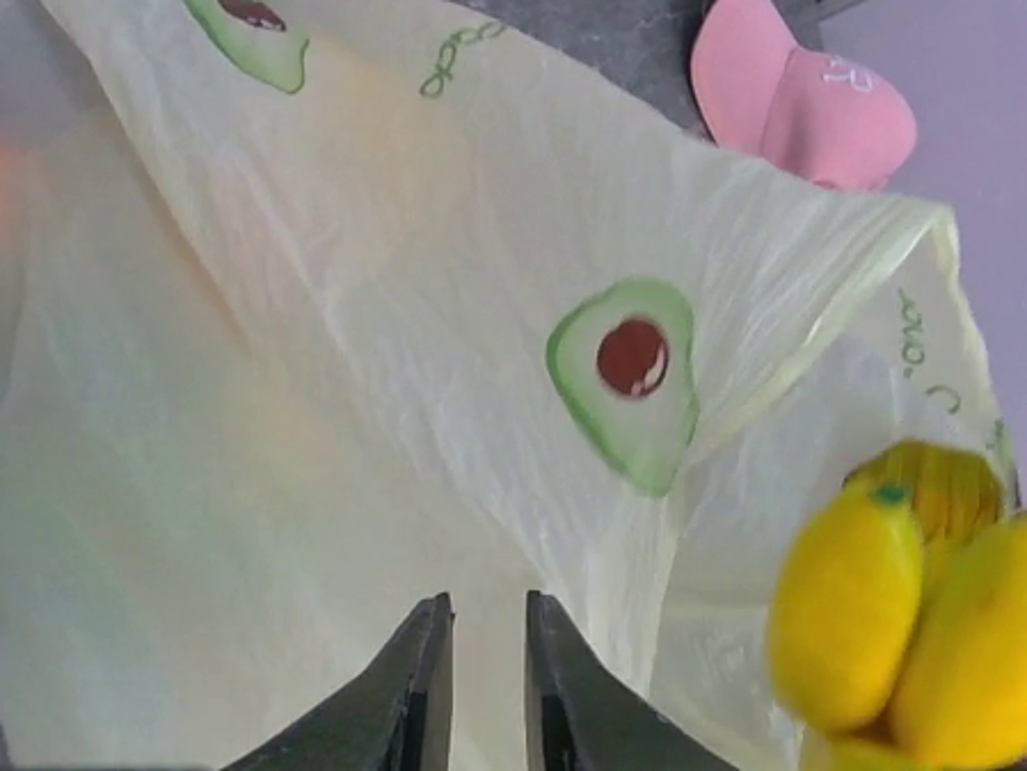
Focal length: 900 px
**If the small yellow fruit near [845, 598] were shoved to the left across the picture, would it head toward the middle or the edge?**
The middle

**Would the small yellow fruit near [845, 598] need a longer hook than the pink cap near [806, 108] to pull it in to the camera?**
No

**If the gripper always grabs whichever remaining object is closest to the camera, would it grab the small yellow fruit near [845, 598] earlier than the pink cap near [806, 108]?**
Yes

